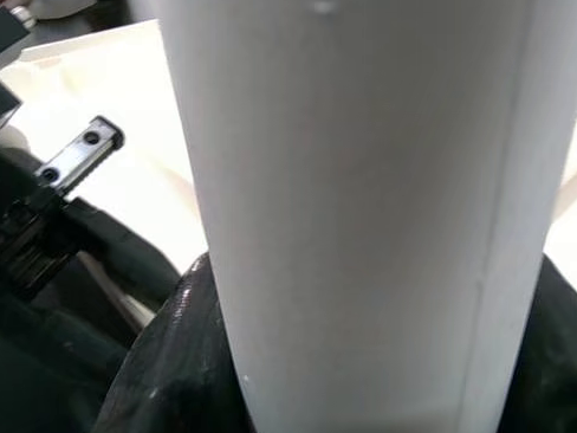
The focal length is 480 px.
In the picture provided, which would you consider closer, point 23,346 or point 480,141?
point 480,141

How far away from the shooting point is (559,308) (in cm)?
5.9

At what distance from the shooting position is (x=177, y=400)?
56mm

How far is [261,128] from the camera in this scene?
0.05m

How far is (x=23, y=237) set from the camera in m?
0.15

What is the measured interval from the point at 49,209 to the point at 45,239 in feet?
0.04

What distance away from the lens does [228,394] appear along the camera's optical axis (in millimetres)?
59

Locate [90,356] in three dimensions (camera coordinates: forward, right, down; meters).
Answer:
(0.163, -0.066, 0.046)

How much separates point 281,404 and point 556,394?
3.2cm

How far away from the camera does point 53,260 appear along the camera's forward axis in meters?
0.17

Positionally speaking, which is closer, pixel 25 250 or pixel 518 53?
pixel 518 53

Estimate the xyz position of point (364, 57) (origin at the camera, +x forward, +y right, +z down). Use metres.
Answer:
(0.040, 0.007, -0.014)

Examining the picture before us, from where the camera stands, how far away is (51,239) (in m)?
0.17

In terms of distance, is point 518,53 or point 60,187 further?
point 60,187

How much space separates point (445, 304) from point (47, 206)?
0.14m

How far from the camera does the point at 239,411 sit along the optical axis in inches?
2.42

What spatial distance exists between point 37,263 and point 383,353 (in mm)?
146

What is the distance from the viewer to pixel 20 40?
15.0cm

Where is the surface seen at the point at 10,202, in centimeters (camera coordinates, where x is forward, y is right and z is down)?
(14.4, -8.2, -0.4)

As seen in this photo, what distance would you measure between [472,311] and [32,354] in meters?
0.15
